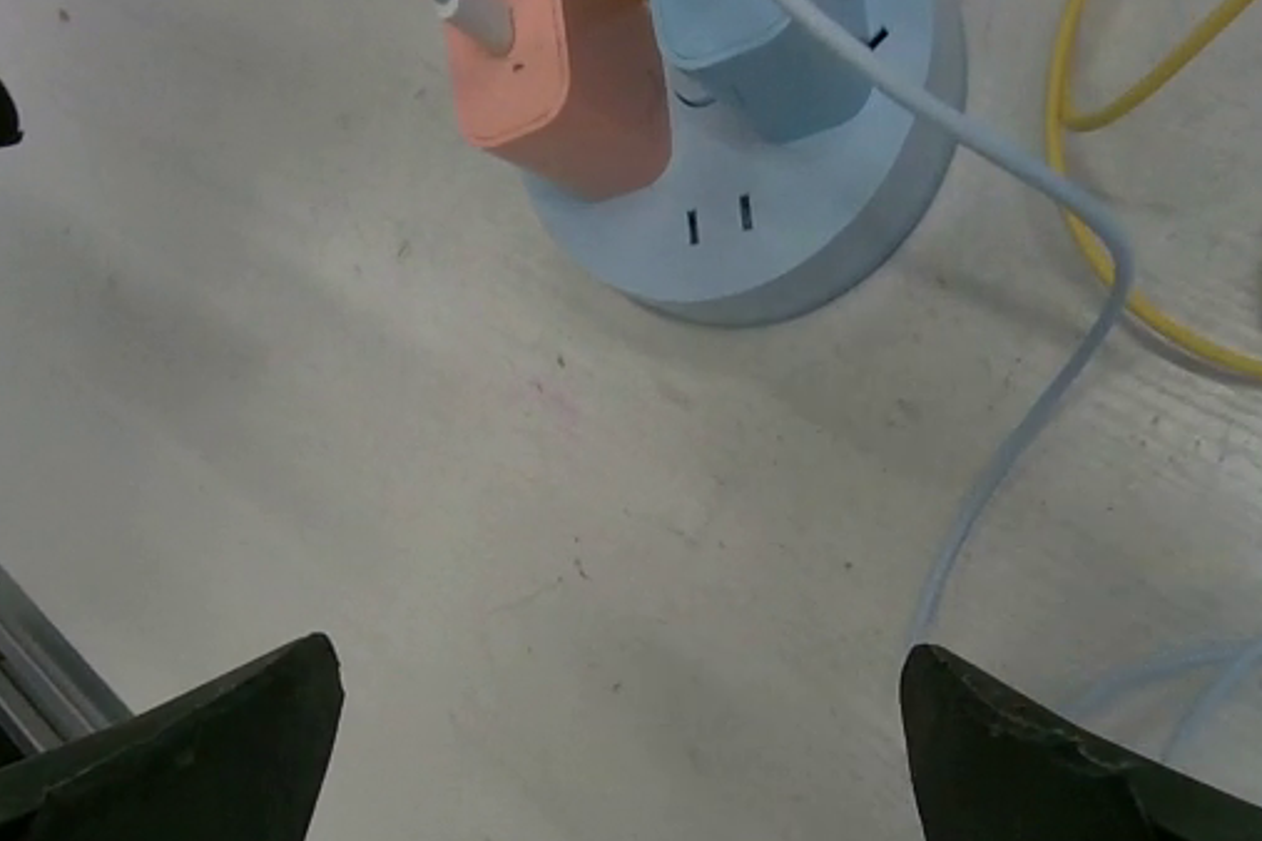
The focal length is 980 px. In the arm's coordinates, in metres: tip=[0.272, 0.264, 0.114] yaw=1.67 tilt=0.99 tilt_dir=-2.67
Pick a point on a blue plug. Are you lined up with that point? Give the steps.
Blue plug: pixel (725, 36)
Going straight down, the gripper lands at: (822, 632)
Error right in the image ≈ 0.008 m (measured in the arm's xy plane; from this camera angle, the point appears left of the landing spot)
Error up in the image ≈ 0.105 m
Image right, in the arm's axes = (cos(yaw), sin(yaw)) = (cos(1.67), sin(1.67)) = (-0.099, 0.995)
Image up, in the arm's axes = (-sin(yaw), cos(yaw)) = (-0.995, -0.099)
Move = error right × image right + error up × image up = 0.008 × (-0.099, 0.995) + 0.105 × (-0.995, -0.099) = (-0.105, -0.002) m
Goal = tip + move = (0.272, 0.264) + (-0.105, -0.002) = (0.167, 0.262) m
Length of the move = √((-0.105)² + (-0.002)²) = 0.105 m
Lined up (within 0.02 m)? 0.105 ≥ 0.02, so no
